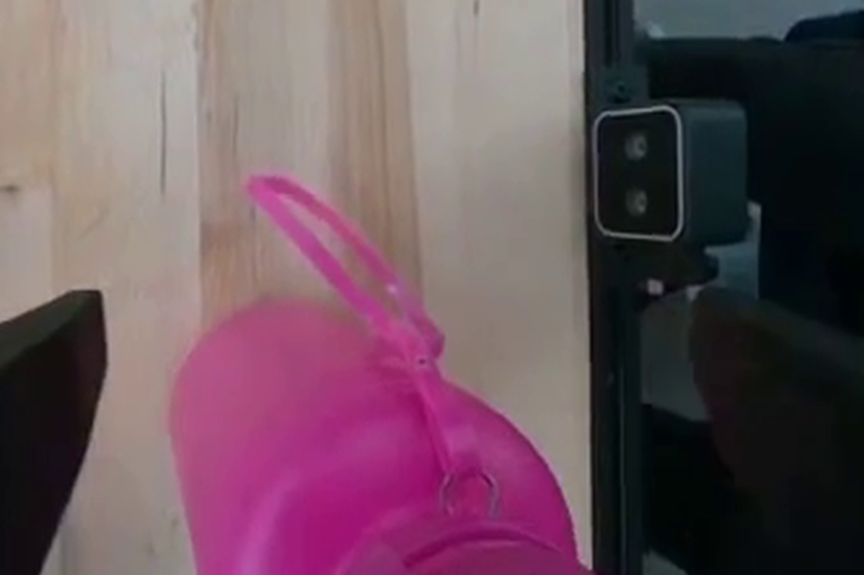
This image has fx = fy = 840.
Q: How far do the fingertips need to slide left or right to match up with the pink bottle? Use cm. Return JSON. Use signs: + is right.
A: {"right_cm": -0.8}
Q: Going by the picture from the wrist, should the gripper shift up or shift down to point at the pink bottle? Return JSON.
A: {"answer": "down"}
